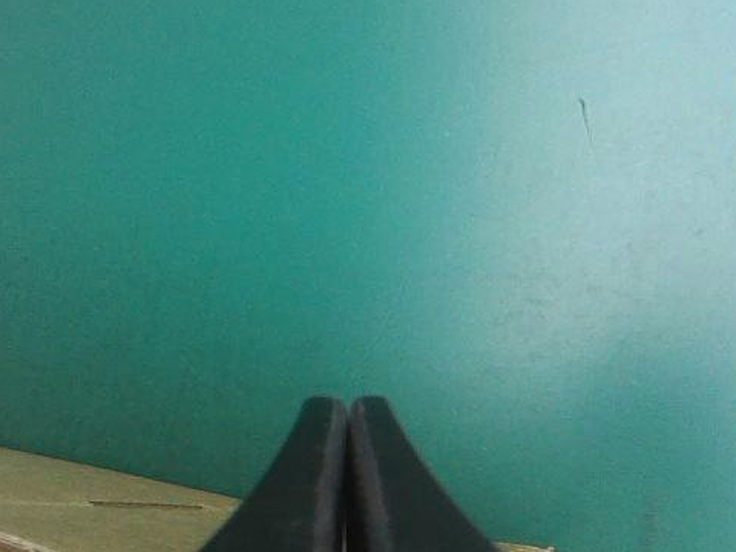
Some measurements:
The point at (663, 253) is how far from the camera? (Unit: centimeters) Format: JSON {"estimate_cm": 27.0}
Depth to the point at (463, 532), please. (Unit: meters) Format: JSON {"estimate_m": 0.083}
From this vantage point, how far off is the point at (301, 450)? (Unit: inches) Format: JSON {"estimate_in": 3.9}
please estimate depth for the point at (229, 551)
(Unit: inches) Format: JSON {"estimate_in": 3.0}
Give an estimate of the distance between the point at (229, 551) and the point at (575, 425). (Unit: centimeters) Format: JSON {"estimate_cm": 22.0}
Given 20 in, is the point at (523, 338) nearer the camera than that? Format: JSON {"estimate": true}
